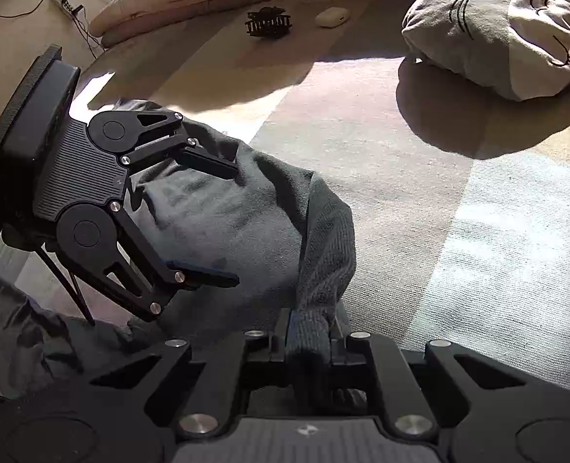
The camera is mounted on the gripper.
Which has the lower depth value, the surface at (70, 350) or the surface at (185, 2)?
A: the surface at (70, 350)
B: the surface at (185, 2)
A
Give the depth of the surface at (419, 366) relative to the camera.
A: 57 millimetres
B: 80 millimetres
B
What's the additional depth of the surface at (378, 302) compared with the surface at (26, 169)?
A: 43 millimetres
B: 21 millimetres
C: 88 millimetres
C
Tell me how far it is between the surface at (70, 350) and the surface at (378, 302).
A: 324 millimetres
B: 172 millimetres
A
